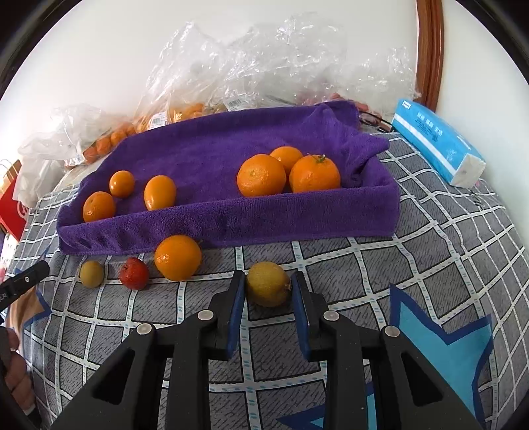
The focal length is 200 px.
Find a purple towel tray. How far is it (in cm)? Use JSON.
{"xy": [231, 218], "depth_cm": 13.3}
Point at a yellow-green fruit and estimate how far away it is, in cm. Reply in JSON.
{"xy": [268, 288], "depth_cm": 10.5}
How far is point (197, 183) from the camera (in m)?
0.201
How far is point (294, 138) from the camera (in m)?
0.253
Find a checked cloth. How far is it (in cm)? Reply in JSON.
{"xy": [430, 251], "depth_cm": 12.3}
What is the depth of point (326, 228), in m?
0.142
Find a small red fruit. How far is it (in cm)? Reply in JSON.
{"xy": [133, 273], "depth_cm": 11.7}
